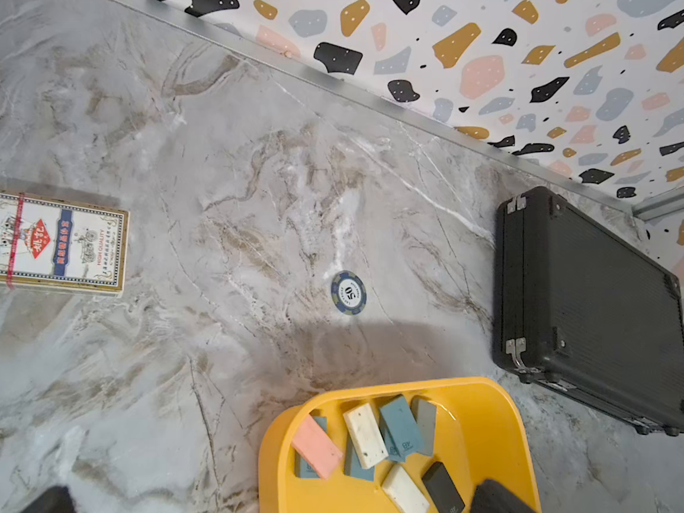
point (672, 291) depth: 0.62 m
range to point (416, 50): 0.48 m
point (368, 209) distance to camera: 0.44 m
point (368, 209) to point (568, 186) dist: 0.44 m
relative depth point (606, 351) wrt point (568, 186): -0.23 m
